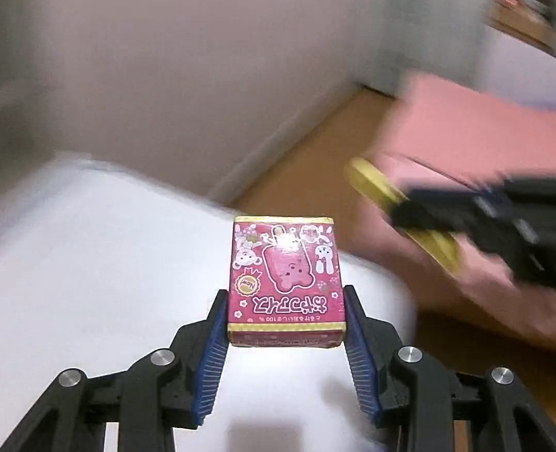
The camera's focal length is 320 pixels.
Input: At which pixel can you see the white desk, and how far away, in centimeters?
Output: x=74, y=296, 23.5 cm
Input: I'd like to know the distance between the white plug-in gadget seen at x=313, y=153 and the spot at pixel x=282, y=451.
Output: white plug-in gadget not visible
